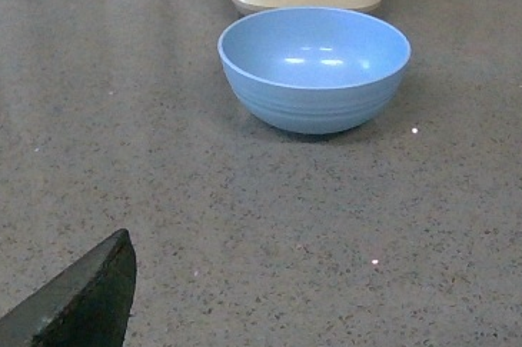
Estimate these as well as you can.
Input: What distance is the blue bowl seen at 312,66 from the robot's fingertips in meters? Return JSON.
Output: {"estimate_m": 0.374}
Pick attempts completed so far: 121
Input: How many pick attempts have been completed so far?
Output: 121 pick attempts
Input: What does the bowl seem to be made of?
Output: It seems to be made of smooth, slightly glossy plastic.
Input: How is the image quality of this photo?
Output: The photo is fairly clear but a little grainy and soft.
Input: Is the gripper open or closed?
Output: I can't tell for sure, because only one dark finger shows at the lower left edge.
